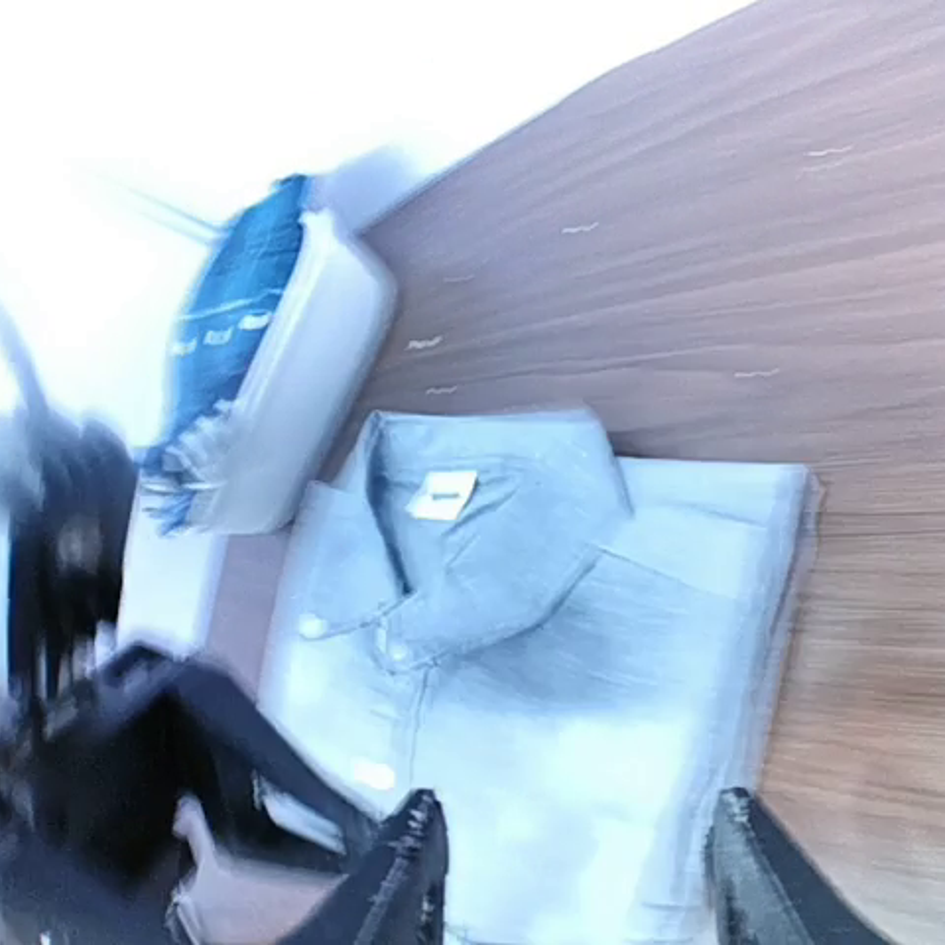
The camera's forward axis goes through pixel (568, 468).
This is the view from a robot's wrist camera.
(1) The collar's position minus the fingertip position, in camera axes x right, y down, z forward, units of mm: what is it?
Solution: -15, -26, 165
